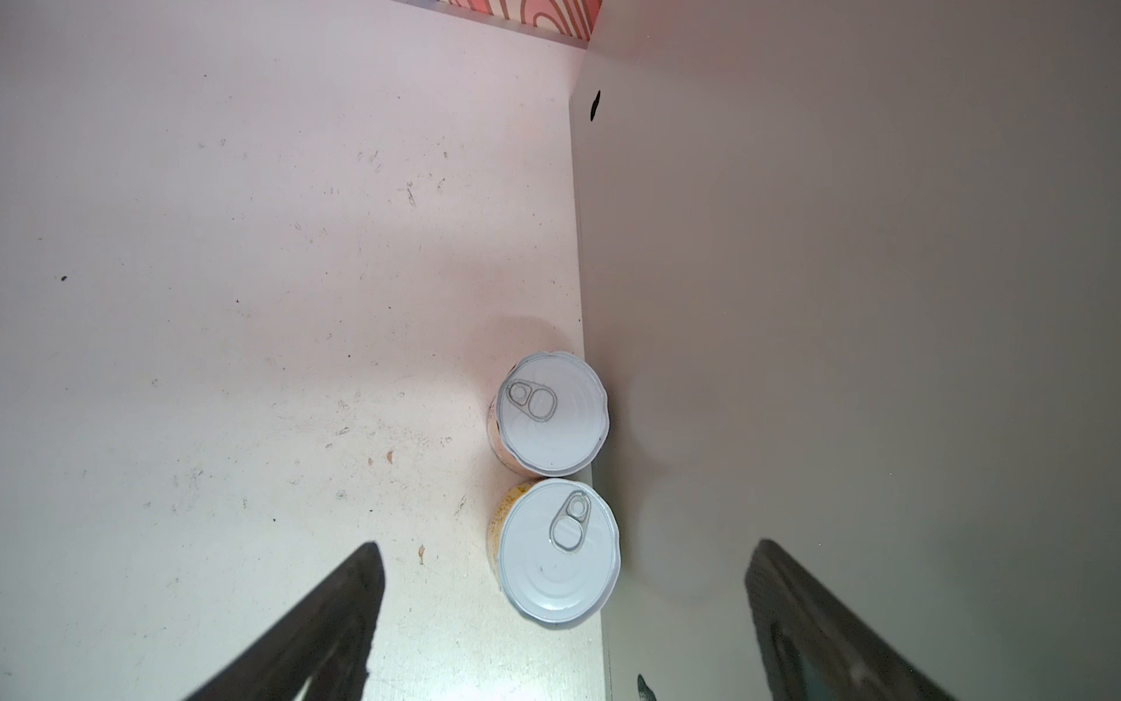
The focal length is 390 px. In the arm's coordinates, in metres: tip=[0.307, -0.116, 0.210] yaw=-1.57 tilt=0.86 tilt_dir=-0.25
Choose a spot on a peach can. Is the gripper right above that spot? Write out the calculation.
Peach can: pixel (550, 413)
Spot straight below the gripper: (479, 526)
Error right in the picture: about 0.034 m
Error up in the picture: about 0.064 m
Picture right, in the arm's axes = (cos(yaw), sin(yaw)) = (cos(-1.57), sin(-1.57)) = (0.001, -1.000)
Picture up, in the arm's axes = (-sin(yaw), cos(yaw)) = (1.000, 0.001)
Move = error right * picture right + error up * picture up = 0.034 * (0.001, -1.000) + 0.064 * (1.000, 0.001) = (0.064, -0.034) m
Goal = tip + move = (0.307, -0.116) + (0.064, -0.034) = (0.371, -0.150) m
Distance to move = sqrt(0.064^2 + (-0.034)^2) = 0.072 m
Lined up (within 0.02 m)? 0.072 >= 0.02, so no
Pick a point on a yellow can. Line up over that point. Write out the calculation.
Yellow can: pixel (559, 553)
Spot straight below the gripper: (479, 526)
Error right in the picture: about 0.040 m
Error up in the picture: about -0.012 m
Picture right, in the arm's axes = (cos(yaw), sin(yaw)) = (cos(-1.57), sin(-1.57)) = (0.001, -1.000)
Picture up, in the arm's axes = (-sin(yaw), cos(yaw)) = (1.000, 0.001)
Move = error right * picture right + error up * picture up = 0.040 * (0.001, -1.000) + (-0.012) * (1.000, 0.001) = (-0.012, -0.040) m
Goal = tip + move = (0.307, -0.116) + (-0.012, -0.040) = (0.295, -0.156) m
Distance to move = sqrt((-0.012)^2 + (-0.040)^2) = 0.042 m
Already lined up (within 0.02 m)? 0.042 >= 0.02, so no
